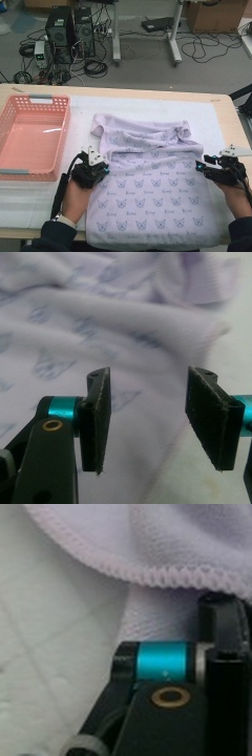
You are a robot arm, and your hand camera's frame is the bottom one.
Judging by eye, the spot at pixel (78, 505) is 5 inches from the camera.
Measured in 3D, the distance from the spot at pixel (42, 536) to the spot at pixel (248, 752) is 3 inches.
From where the picture was taken, the spot at pixel (11, 700) is about 5 inches away.
